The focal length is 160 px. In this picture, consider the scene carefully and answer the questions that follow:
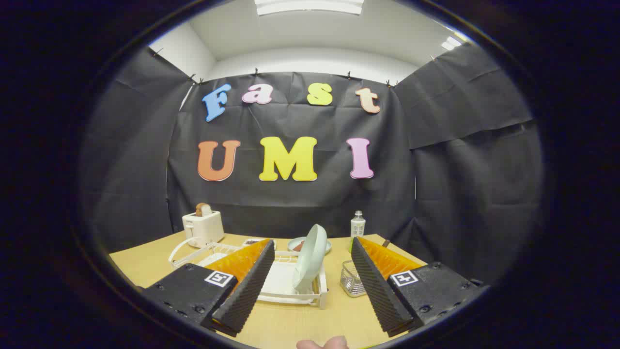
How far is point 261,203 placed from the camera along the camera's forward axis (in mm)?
892

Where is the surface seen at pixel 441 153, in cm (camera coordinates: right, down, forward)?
(84.9, -18.9, 76.8)

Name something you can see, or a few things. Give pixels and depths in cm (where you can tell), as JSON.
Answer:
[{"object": "white dish rack", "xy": [286, 286], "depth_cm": 32.3}, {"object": "bowl", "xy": [295, 243], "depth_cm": 70.8}, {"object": "toaster", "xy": [204, 227], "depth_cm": 49.9}, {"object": "bottle", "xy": [357, 227], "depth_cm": 59.0}, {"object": "wooden table", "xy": [155, 264]}, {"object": "small wire basket", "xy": [352, 280]}]

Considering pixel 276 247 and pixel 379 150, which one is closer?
pixel 276 247

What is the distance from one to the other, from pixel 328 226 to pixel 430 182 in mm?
786

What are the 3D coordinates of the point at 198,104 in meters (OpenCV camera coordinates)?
(-0.914, -0.663, 0.830)

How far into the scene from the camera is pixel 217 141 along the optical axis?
0.878 metres

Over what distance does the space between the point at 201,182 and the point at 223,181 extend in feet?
0.560

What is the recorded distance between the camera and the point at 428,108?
2.640 ft

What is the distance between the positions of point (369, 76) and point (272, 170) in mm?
1357

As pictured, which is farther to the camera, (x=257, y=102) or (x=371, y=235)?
(x=257, y=102)

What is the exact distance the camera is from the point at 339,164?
99.8 cm

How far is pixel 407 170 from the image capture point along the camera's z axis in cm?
101.4

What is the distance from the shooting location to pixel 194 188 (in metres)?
0.805

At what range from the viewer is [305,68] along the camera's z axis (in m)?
1.054

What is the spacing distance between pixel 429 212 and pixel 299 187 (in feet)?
3.025

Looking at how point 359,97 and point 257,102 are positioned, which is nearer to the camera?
point 257,102

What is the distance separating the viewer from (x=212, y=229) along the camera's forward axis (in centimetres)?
56.9
